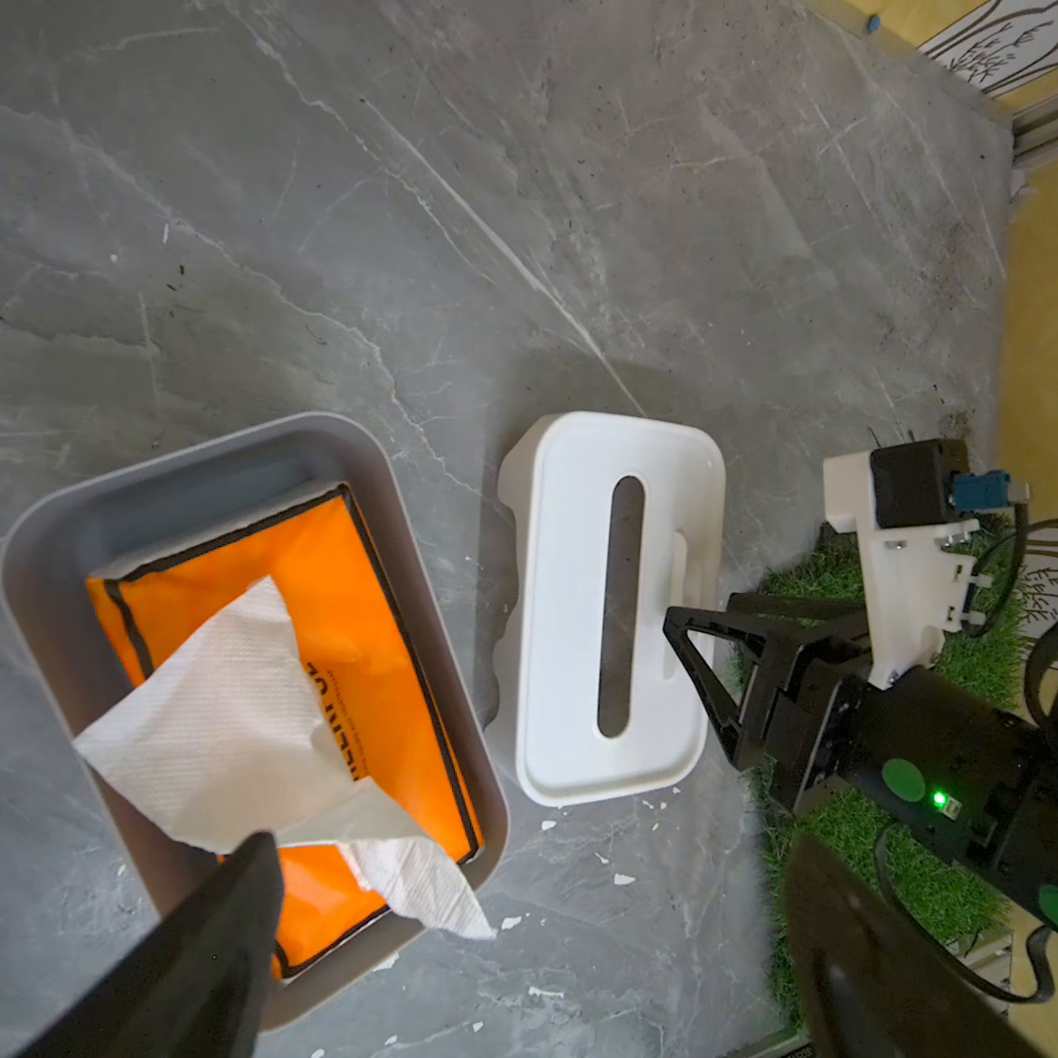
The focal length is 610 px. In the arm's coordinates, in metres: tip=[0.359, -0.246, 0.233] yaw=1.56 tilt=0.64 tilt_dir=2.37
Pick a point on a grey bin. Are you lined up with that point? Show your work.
Grey bin: pixel (160, 510)
Spot straight below the gripper: (346, 671)
Error right in the image ~ -0.063 m
Error up in the image ~ 0.054 m
Image right, in the arm's axes = (cos(yaw), sin(yaw)) = (cos(1.56), sin(1.56)) = (0.011, 1.000)
Image up, in the arm's axes = (-sin(yaw), cos(yaw)) = (-1.000, 0.011)
Move = error right * image right + error up * image up = -0.063 * (0.011, 1.000) + 0.054 * (-1.000, 0.011) = (-0.055, -0.062) m
New position = tip + move = (0.359, -0.246) + (-0.055, -0.062) = (0.304, -0.308) m
Distance to move = sqrt((-0.055)**2 + (-0.062)**2) = 0.083 m
Lined up (within 0.02 m)? 0.083 >= 0.02, so no
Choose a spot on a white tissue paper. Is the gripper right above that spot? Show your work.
White tissue paper: pixel (214, 748)
Spot straight below the gripper: (346, 671)
Error right in the image ~ -0.043 m
Error up in the image ~ -0.012 m
Image right, in the arm's axes = (cos(yaw), sin(yaw)) = (cos(1.56), sin(1.56)) = (0.011, 1.000)
Image up, in the arm's axes = (-sin(yaw), cos(yaw)) = (-1.000, 0.011)
Move = error right * image right + error up * image up = -0.043 * (0.011, 1.000) + (-0.012) * (-1.000, 0.011) = (0.012, -0.043) m
New position = tip + move = (0.359, -0.246) + (0.012, -0.043) = (0.371, -0.289) m
Distance to move = sqrt(0.012**2 + (-0.043)**2) = 0.045 m
Lined up (within 0.02 m)? 0.045 >= 0.02, so no
